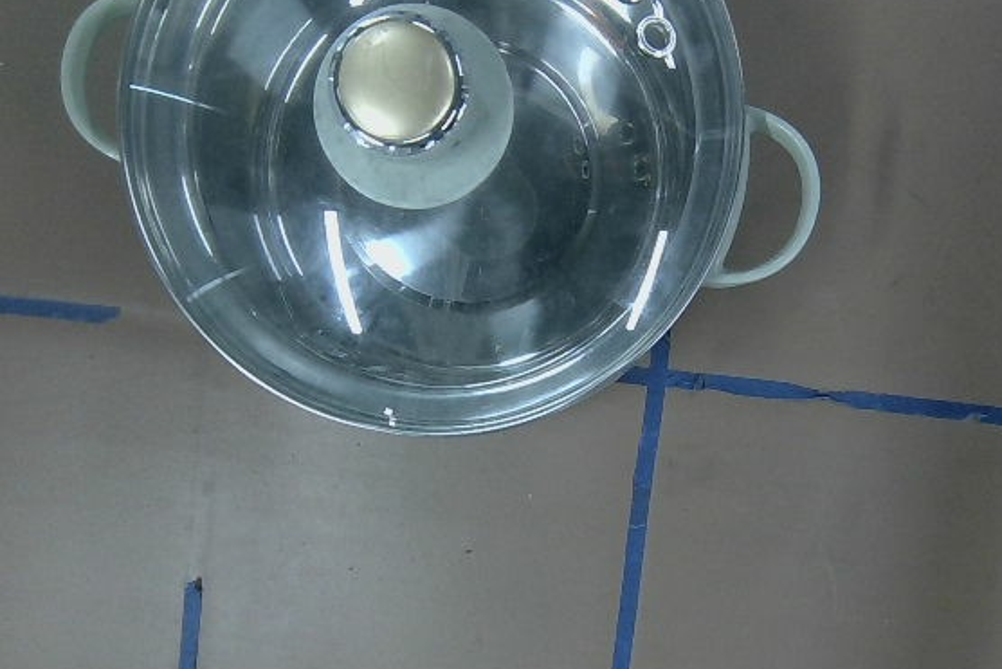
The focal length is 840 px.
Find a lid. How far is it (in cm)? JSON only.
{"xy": [370, 237], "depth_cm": 41.2}
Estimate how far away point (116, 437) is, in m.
0.472
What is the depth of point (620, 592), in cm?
47.4
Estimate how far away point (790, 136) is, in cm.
33.9
